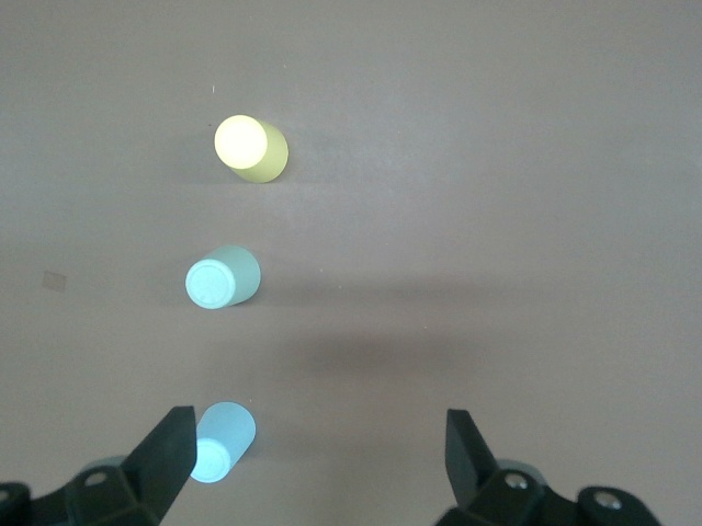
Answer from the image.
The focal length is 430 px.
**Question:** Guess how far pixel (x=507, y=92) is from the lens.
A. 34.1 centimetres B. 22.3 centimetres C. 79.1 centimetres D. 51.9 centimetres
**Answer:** D

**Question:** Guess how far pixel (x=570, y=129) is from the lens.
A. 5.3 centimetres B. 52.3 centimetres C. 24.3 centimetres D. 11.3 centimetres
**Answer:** B

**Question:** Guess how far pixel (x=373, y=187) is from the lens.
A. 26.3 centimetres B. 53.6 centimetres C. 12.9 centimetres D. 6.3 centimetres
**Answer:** B

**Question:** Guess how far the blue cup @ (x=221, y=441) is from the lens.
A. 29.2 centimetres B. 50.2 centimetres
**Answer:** B

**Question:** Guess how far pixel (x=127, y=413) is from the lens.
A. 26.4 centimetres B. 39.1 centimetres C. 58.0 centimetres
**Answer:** C

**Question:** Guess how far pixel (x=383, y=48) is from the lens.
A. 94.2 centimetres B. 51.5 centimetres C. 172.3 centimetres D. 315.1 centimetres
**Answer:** B

